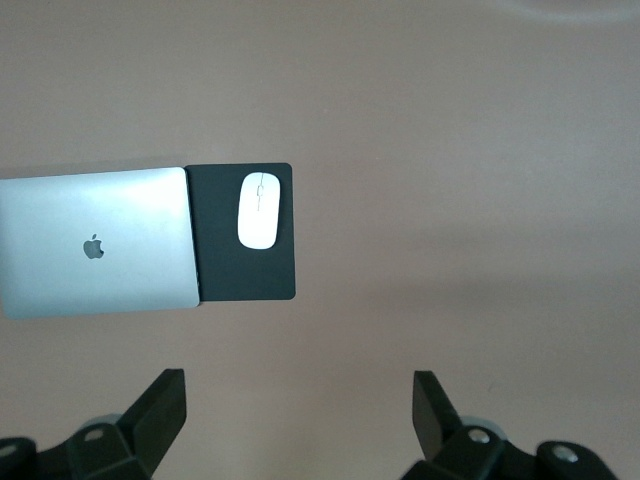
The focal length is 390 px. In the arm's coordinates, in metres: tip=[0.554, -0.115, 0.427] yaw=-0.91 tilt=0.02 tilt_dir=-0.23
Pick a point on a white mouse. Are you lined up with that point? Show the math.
White mouse: at (258, 207)
Going straight down, the gripper lands at: (313, 263)
Offset right in the picture ≈ -0.079 m
Offset up in the picture ≈ 0.086 m
Picture right, in the arm's axes = (cos(yaw), sin(yaw)) = (cos(-0.91), sin(-0.91)) = (0.614, -0.790)
Picture up, in the arm's axes = (-sin(yaw), cos(yaw)) = (0.790, 0.614)
Move = offset right × picture right + offset up × picture up = -0.079 × (0.614, -0.790) + 0.086 × (0.790, 0.614) = (0.019, 0.115) m
Goal = tip + move = (0.554, -0.115) + (0.019, 0.115) = (0.573, 0.000) m
Length of the move = √(0.019² + 0.115²) = 0.117 m
Lined up (within 0.02 m)? 0.117 ≥ 0.02, so no
